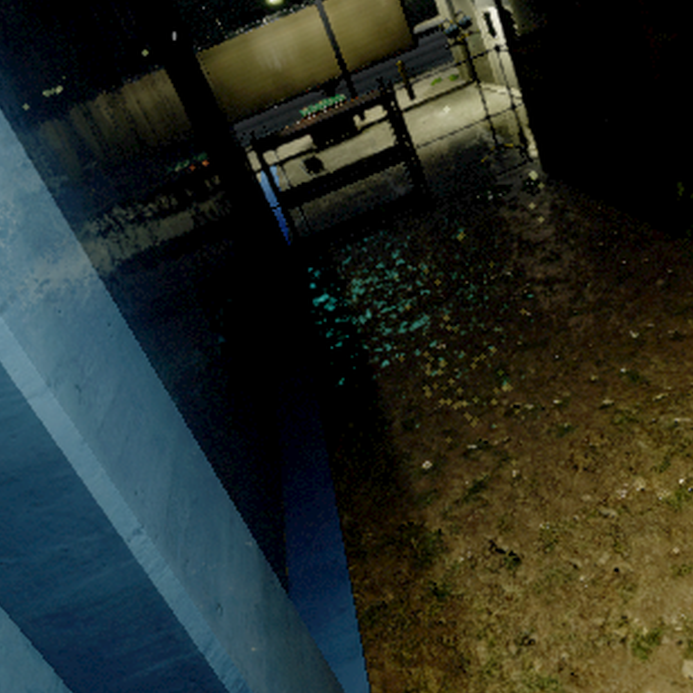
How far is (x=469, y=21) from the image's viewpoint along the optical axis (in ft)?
42.5

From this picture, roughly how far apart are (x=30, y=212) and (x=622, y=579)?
412 centimetres

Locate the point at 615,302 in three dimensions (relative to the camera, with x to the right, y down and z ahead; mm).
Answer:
(2925, -483, 7585)

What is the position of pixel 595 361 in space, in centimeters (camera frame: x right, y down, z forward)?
(243, 13, 684)

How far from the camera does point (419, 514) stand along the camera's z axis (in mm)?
6029

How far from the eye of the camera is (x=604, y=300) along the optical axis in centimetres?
772

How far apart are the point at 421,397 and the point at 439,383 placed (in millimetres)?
257

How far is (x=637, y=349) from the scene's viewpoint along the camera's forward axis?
672cm

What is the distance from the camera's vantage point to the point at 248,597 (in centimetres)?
320

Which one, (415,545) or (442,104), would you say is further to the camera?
(442,104)

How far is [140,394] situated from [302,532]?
376cm

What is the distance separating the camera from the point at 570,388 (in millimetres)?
6642

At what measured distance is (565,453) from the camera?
5925 mm

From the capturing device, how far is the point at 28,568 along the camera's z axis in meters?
2.40

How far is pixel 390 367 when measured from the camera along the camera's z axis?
328 inches

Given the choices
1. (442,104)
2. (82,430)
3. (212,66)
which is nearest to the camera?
(82,430)

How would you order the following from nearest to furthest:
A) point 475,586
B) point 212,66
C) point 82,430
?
point 82,430
point 475,586
point 212,66

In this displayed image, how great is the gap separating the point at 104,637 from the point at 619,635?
318 cm

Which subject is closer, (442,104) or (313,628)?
(313,628)

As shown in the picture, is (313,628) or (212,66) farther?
(212,66)

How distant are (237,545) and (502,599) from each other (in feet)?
7.89

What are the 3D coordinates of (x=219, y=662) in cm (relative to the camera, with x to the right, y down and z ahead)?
(-44, 113, 270)

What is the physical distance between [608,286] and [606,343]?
3.82ft
